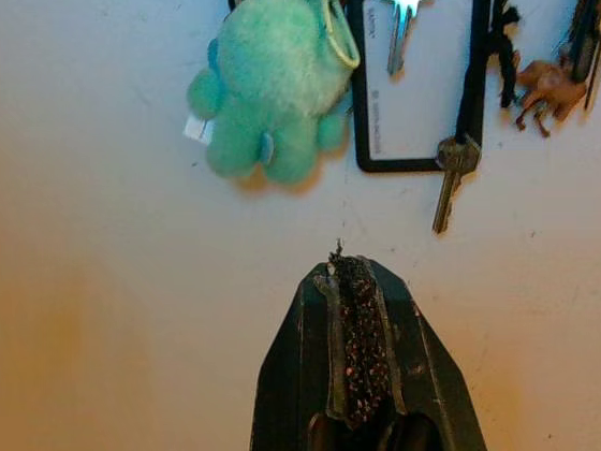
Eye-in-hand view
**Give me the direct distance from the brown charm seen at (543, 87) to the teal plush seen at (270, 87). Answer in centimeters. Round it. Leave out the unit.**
13

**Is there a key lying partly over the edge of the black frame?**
Yes, there is.

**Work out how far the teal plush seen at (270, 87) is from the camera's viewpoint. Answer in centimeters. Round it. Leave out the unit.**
21

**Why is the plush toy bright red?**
It isn't red; the plush toy is teal green.

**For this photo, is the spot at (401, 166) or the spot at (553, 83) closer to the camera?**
spot at (553, 83)

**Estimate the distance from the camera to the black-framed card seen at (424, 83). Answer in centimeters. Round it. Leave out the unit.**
23

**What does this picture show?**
A dark gripper points across a pale surface toward a teal plush toy, some keys, a pale card in a black frame and a small brown animal-like charm.

